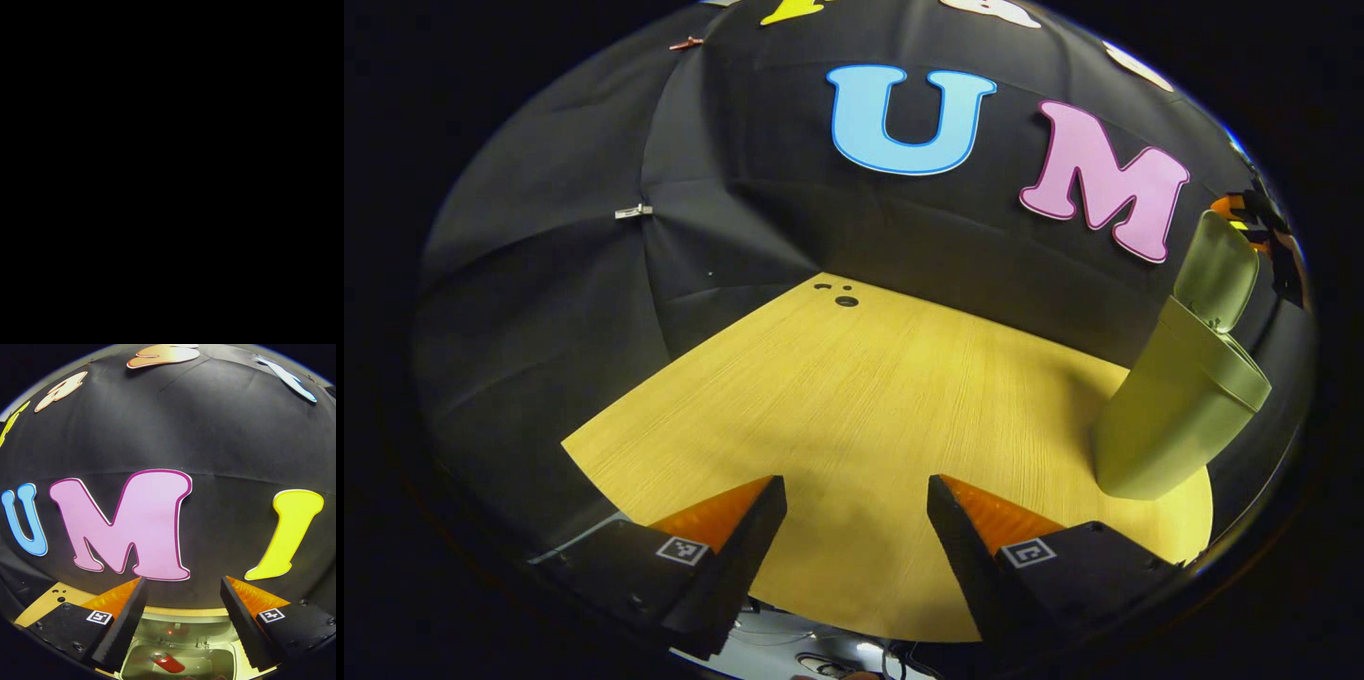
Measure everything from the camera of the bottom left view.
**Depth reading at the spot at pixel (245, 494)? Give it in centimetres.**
25.7 cm

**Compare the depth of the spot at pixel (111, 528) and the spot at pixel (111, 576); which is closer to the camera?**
the spot at pixel (111, 528)

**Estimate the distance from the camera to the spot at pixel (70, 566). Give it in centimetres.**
41.7 cm

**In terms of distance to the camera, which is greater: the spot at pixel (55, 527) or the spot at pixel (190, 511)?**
the spot at pixel (55, 527)

